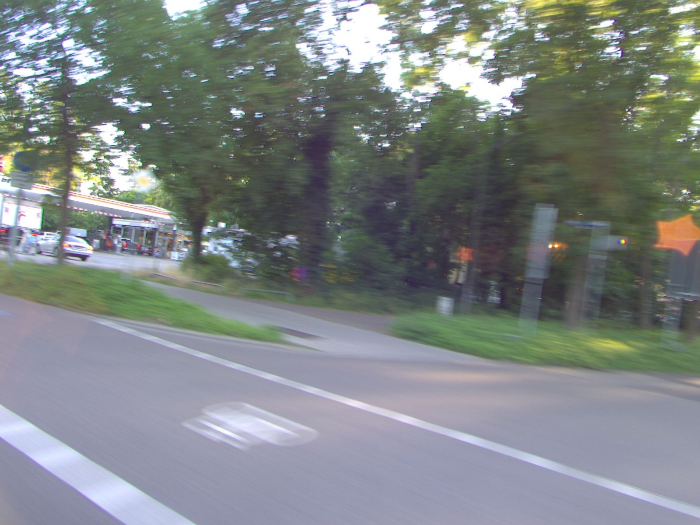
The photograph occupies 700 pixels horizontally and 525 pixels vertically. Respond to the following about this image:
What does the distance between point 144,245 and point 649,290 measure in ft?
177

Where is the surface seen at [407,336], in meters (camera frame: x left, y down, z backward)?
(-1.57, 1.96, -11.74)

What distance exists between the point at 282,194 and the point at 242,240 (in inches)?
110

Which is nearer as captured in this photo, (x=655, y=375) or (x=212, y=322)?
(x=212, y=322)

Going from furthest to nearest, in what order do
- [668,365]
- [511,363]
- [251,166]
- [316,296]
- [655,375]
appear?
[251,166]
[316,296]
[668,365]
[655,375]
[511,363]

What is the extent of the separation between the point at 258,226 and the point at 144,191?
33.0 feet

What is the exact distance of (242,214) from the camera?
70.2ft

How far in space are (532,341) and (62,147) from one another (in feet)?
44.8

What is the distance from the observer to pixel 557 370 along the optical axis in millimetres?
10415

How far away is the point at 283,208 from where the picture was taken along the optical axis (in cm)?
2273

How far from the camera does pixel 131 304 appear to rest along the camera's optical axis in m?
9.24

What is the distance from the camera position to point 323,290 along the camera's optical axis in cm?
1894

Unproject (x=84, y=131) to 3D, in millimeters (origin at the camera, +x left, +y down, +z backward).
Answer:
(6807, -3215, -11418)

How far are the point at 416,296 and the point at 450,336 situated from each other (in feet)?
25.2

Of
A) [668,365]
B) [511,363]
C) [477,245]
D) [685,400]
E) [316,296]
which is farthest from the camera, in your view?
[477,245]

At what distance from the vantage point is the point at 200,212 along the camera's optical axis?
72.9 ft

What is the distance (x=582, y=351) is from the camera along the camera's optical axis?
38.5 ft

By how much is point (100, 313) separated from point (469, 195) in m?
19.1

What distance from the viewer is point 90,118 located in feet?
34.1

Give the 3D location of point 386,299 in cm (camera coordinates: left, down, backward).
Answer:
(-159, 152, -1861)

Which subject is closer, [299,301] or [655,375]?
[655,375]

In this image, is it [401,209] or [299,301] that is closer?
[299,301]

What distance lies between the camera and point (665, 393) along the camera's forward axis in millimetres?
8932
